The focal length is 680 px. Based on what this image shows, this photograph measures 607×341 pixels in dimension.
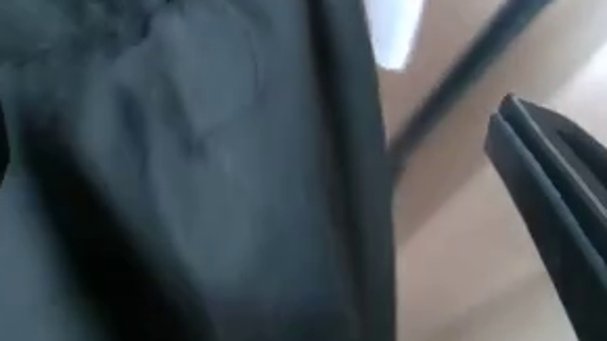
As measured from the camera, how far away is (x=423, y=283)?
90.4 centimetres

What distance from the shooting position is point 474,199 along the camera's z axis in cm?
78.5

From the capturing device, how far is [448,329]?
90.9 centimetres

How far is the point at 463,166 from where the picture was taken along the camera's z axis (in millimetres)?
794

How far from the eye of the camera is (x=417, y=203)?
2.870 feet

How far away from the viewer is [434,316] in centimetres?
91.6

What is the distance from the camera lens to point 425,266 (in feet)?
2.91
